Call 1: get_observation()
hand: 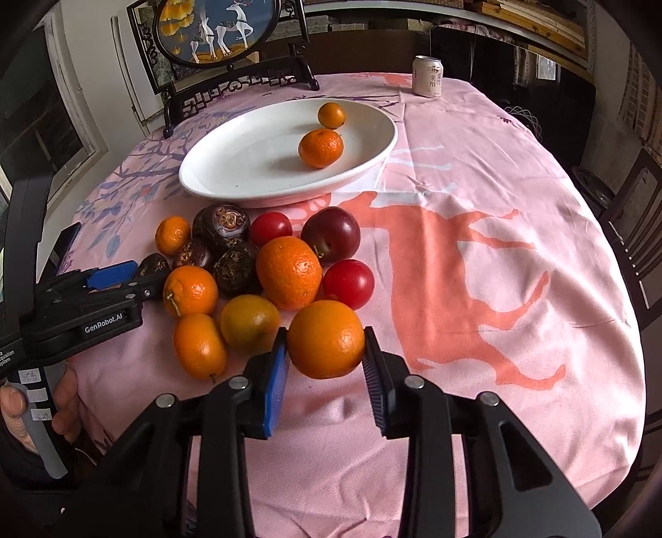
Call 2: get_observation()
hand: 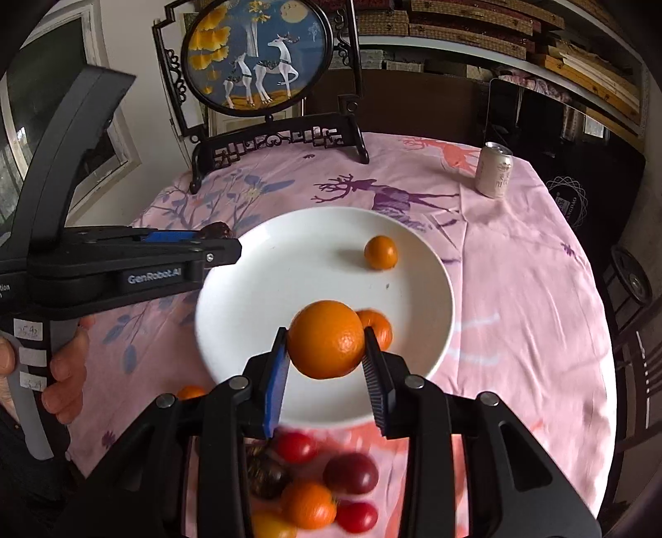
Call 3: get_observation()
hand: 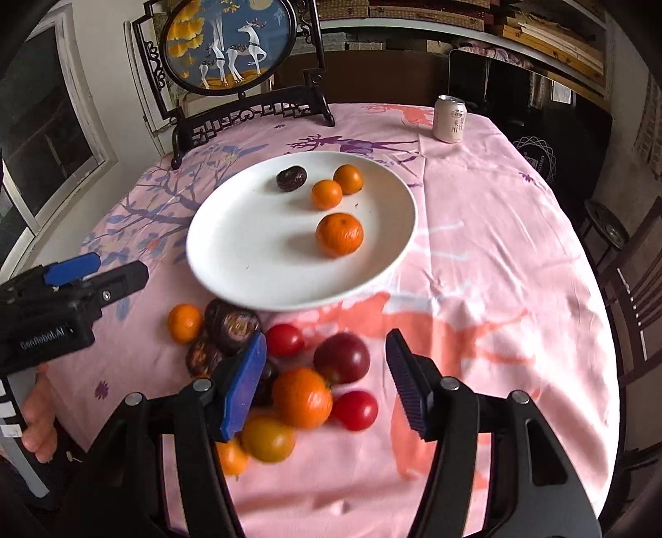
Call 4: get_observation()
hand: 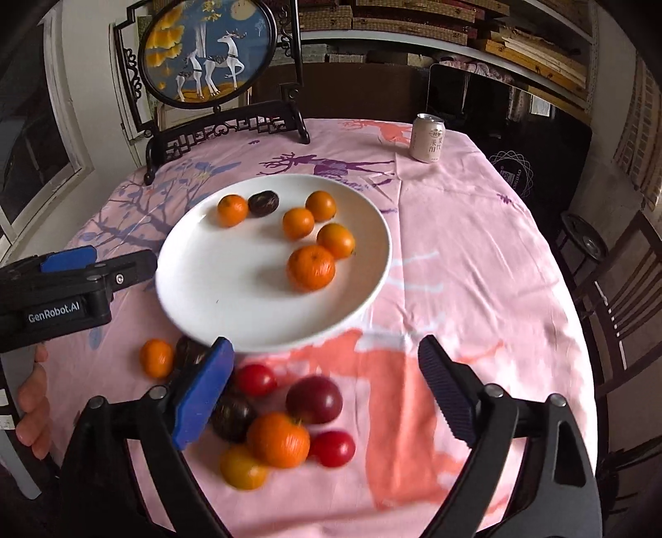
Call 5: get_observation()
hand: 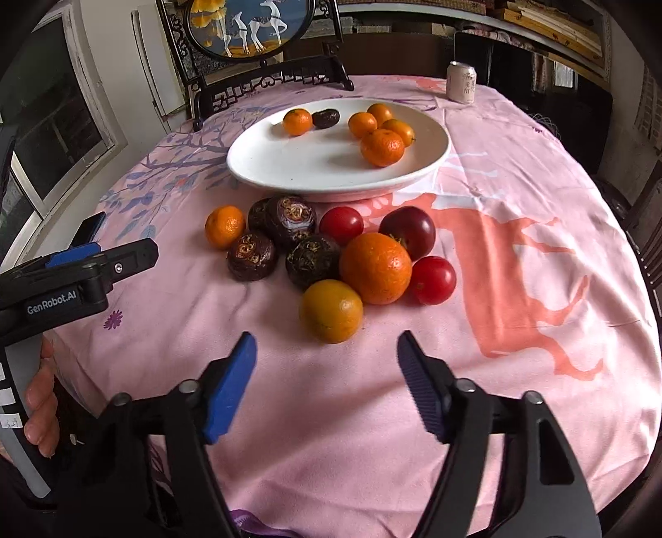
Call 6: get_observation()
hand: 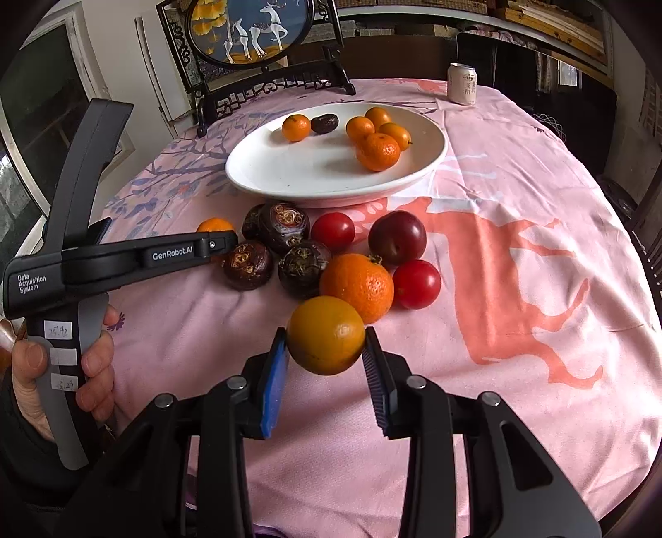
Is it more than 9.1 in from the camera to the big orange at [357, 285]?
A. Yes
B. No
B
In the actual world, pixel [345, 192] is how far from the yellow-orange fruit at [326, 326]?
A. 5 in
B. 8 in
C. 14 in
A
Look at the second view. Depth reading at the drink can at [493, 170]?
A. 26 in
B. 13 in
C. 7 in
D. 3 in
B
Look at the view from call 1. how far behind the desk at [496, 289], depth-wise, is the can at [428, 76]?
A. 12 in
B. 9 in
B
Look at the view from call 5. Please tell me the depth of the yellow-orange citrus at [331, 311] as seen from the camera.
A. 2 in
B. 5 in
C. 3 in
B
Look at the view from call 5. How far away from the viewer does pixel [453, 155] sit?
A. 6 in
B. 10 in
B
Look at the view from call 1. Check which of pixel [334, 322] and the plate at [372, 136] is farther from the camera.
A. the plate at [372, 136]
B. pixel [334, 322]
A
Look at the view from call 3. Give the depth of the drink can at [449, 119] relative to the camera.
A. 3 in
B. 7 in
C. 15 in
C
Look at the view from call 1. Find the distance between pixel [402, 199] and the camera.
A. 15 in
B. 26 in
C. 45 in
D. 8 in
D
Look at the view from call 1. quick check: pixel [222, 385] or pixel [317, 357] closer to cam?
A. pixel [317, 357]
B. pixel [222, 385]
B
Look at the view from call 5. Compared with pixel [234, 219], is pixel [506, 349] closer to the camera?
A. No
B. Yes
B
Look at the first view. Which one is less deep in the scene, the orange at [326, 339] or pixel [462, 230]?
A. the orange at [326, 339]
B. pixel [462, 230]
A
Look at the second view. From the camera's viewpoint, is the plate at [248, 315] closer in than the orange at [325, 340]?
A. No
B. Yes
A
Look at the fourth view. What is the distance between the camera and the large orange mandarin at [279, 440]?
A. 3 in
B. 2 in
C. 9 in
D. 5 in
D
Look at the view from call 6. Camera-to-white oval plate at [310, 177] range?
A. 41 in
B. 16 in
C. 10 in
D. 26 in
C
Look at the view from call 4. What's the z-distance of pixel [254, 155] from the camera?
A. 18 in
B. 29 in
A
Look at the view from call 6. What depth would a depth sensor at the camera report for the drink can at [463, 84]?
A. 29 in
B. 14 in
B
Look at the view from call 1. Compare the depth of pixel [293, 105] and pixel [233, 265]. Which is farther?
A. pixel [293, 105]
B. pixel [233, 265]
A
